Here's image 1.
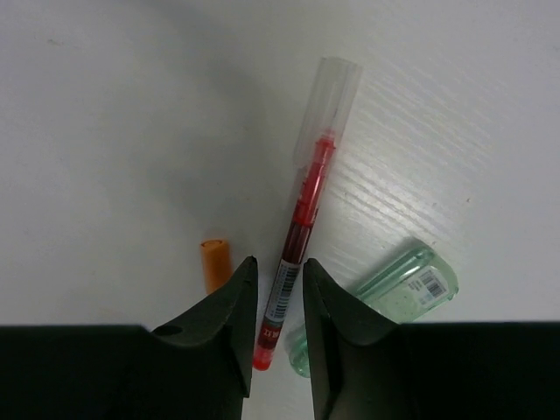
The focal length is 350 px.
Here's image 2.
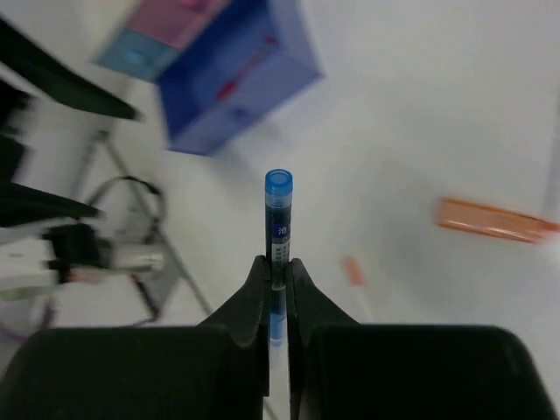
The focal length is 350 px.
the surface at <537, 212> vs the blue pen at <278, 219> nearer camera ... The blue pen at <278, 219>.
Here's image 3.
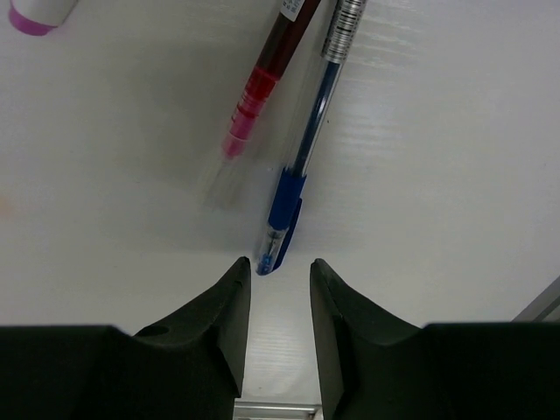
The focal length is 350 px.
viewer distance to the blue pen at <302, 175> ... 14.1 centimetres.
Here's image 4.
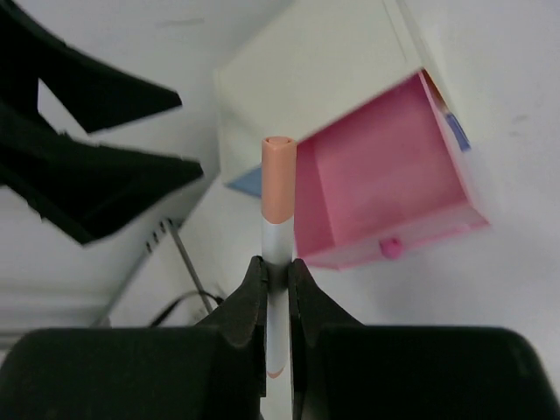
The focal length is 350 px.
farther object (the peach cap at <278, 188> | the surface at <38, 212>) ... The surface at <38, 212>.
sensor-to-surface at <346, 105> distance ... 29.7 centimetres.
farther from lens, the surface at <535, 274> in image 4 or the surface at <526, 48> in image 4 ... The surface at <526, 48> in image 4.
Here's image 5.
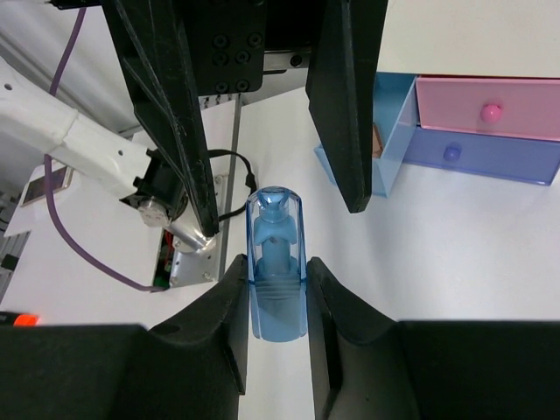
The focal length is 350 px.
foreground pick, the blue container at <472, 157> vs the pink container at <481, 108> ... The pink container.
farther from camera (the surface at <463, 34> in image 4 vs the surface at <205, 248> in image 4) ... The surface at <205, 248> in image 4.
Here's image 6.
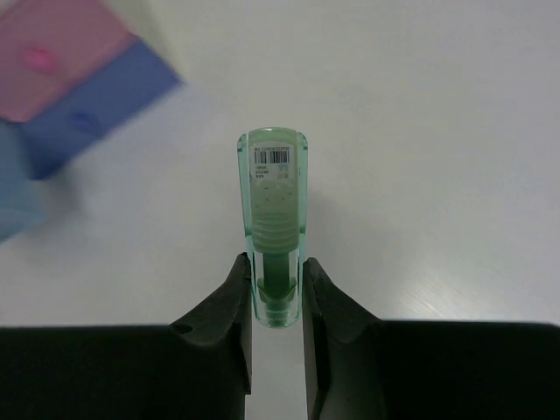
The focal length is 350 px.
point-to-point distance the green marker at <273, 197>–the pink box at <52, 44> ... 28.0 centimetres.
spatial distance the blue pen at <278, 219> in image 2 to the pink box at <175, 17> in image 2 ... 38.2 centimetres.
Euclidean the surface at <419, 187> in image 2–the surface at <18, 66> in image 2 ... 33.1 centimetres.
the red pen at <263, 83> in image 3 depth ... 11.3 centimetres.
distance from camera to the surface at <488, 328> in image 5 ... 3.5 centimetres.
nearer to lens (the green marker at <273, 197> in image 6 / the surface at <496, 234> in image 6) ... The green marker at <273, 197> in image 6.
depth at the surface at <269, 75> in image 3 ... 11.1 centimetres.
